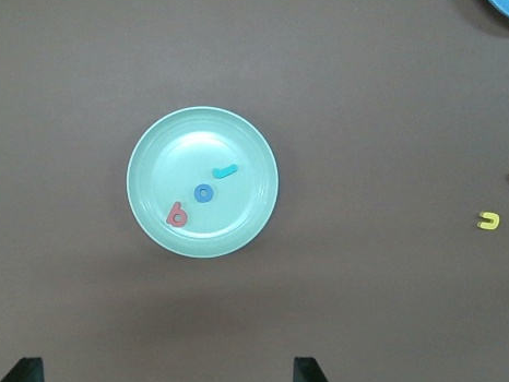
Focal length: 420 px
Judging by the image, how wide do you think the plate at pixel x=201, y=168 is, in millimeters?

Around 196 mm

